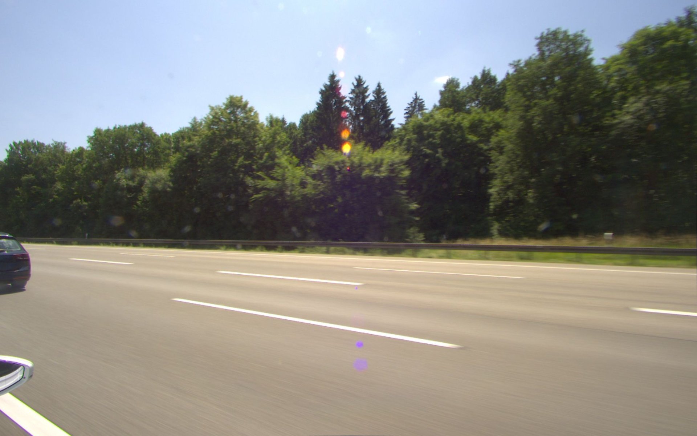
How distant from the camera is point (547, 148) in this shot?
29.4m

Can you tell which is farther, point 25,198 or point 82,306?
point 25,198

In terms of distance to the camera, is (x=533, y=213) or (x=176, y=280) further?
(x=533, y=213)

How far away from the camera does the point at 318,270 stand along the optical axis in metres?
13.3

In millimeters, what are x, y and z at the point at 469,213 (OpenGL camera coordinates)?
(12054, 1039, -35748)

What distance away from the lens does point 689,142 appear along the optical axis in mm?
25573

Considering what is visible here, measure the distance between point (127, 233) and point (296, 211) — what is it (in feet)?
86.0

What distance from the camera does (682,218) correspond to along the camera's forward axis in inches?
942

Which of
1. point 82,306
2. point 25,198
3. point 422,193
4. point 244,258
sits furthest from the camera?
point 25,198

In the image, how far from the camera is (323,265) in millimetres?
15256

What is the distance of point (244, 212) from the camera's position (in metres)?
33.6

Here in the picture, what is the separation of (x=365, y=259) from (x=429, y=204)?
1871 cm

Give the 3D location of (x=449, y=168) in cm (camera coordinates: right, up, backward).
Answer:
(995, 528, -3509)

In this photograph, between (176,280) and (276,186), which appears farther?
(276,186)

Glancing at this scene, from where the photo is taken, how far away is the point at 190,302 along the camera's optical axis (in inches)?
294

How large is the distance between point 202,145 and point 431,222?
981 inches

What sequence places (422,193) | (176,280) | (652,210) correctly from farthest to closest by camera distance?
(422,193) > (652,210) > (176,280)

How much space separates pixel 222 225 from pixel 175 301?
30.2 m

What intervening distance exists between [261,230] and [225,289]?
24.4 m

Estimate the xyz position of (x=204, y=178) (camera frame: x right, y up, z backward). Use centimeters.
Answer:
(-1460, 445, -3608)

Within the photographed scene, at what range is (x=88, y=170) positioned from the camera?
1979 inches

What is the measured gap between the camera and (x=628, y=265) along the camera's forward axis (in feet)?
48.9

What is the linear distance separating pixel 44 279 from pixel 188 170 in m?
32.0
